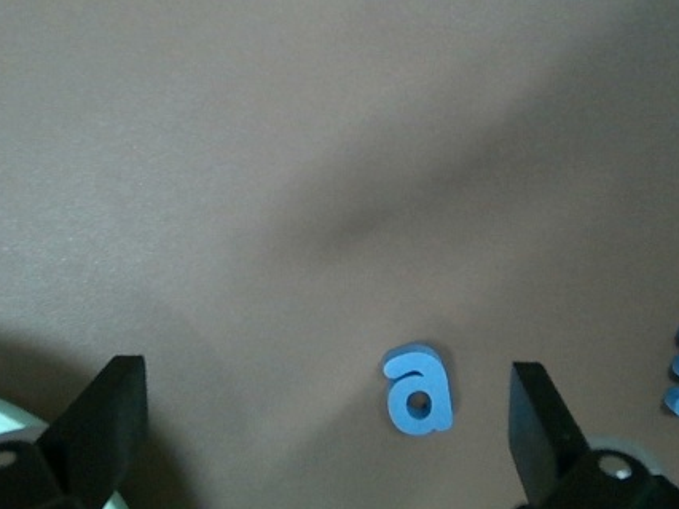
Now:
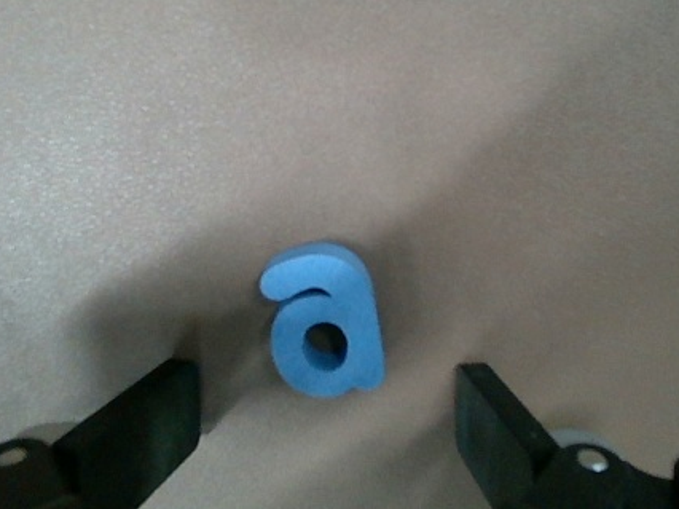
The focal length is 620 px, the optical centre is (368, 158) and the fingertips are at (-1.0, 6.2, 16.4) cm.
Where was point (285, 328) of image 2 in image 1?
[397, 394]
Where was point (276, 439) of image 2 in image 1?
[387, 460]
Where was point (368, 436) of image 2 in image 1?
[442, 458]
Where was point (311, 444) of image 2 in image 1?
[408, 463]
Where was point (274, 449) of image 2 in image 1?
[386, 465]
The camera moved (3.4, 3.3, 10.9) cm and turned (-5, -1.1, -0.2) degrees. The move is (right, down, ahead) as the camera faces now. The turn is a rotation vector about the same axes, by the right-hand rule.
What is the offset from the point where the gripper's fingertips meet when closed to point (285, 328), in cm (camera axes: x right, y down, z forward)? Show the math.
Match in image 1: (397, 394)
Lens distortion: small
Without the rotation = (397, 394) rotated by (5, 1.1, 0.2) degrees = (407, 334)
Shift in x = 407 - 285 = 122 px
Pixels from centre = 407 - 368 = 39 px
Depth = (focal length · move right - pixels from centre · move ahead) / shift = (620 · 3.4 - 39 · 10.9) / 122 = (2108 - 425.1) / 122 = 1682.9 / 122 = 13.8 cm
Right of the camera = (x - centre x) · depth / focal length = (285 - 368) · 13.8 / 620 = -1.8 cm
Down from the camera = (y - centre y) · depth / focal length = (328 - 158) · 13.8 / 620 = 3.8 cm
Offset = (right, down, depth) - fingertips = (-1.8, 3.8, 13.8) - (-1.0, 6.2, 16.4) = (-0.8, -2.4, -2.6) cm
Between the fingers? no
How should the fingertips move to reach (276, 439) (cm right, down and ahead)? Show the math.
Match in image 1: (387, 460)
Lens distortion: small
Without the rotation = (387, 460) rotated by (5, 1.1, 0.2) degrees = (397, 396)
Shift in x = 397 - 276 = 121 px
Pixels from centre = 397 - 368 = 29 px
Depth = (focal length · move right - pixels from centre · move ahead) / shift = (620 · 3.4 - 29 · 10.9) / 121 = (2108 - 316.1) / 121 = 1791.9 / 121 = 14.8 cm
Right of the camera = (x - centre x) · depth / focal length = (276 - 368) · 14.8 / 620 = -2.2 cm
Down from the camera = (y - centre y) · depth / focal length = (439 - 158) · 14.8 / 620 = 6.7 cm
Offset = (right, down, depth) - fingertips = (-2.2, 6.7, 14.8) - (-1.0, 6.2, 16.4) = (-1.2, 0.5, -1.6) cm
Between the fingers? yes
